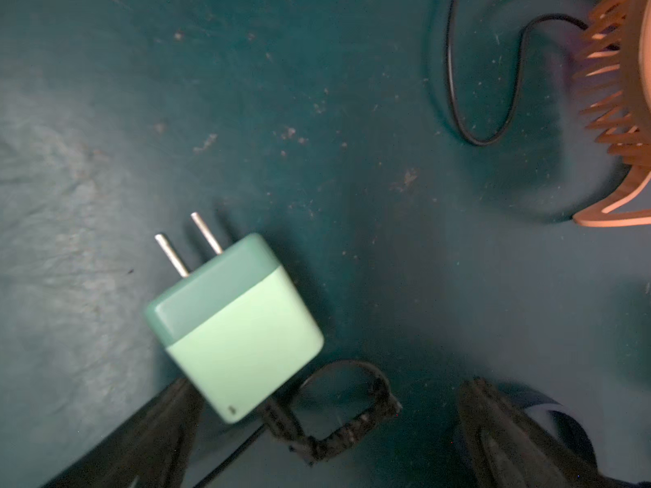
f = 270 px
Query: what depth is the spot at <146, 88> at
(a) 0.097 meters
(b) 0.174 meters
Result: (a)
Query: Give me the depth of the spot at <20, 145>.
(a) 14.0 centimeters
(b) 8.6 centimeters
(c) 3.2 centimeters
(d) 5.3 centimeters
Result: (b)
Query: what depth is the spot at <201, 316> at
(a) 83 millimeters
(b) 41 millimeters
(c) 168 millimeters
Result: (a)
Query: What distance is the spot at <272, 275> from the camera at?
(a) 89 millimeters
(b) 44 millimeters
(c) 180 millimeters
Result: (a)
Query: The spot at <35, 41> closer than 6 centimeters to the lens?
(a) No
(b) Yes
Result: (a)
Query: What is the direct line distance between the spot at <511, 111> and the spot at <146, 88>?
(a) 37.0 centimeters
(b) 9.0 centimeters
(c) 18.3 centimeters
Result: (c)
